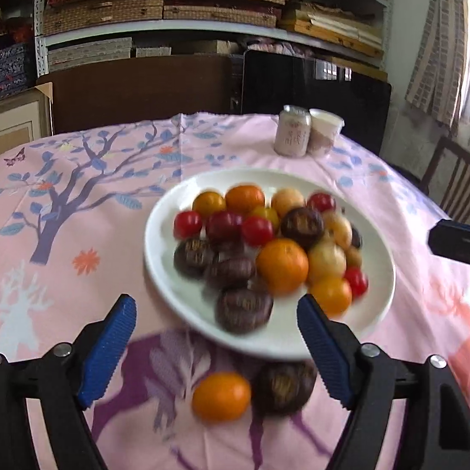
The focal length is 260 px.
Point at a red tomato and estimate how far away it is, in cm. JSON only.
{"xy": [258, 229], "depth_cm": 22.3}
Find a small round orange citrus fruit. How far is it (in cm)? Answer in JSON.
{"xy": [220, 397], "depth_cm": 13.4}
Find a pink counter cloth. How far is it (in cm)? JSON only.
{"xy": [41, 248], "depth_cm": 24.8}
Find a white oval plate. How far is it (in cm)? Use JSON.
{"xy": [372, 311], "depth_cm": 19.1}
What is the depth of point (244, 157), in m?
0.45
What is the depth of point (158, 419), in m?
0.14
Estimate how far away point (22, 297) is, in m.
0.20
